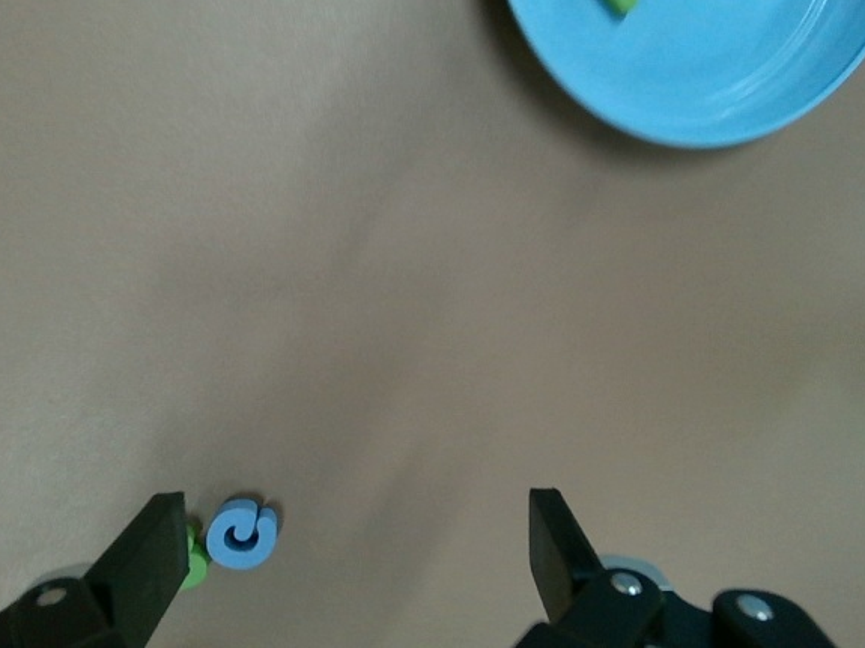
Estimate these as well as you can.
From the current fingertip position, the blue plate at pixel <751, 30> is reached by moving 7.0 inches right, 6.6 inches up and 4.9 inches forward.
